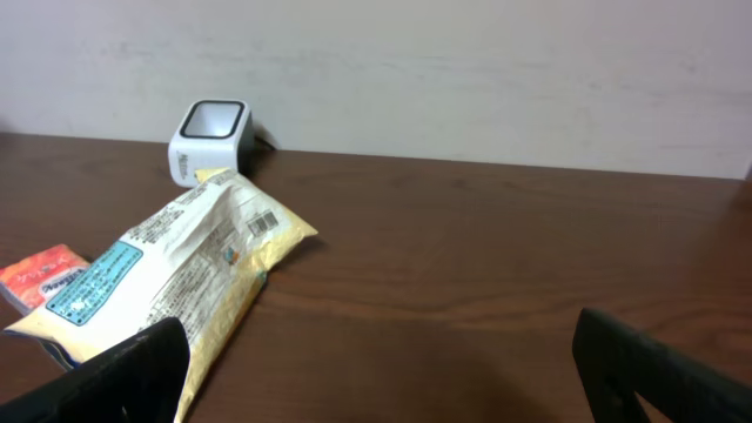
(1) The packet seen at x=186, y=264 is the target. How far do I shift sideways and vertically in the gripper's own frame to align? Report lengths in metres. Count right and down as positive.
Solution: [-0.14, 0.08]
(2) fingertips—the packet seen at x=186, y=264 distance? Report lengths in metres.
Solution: 0.23
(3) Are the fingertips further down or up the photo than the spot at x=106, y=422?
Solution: up
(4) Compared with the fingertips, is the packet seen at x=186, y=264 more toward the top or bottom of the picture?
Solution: top
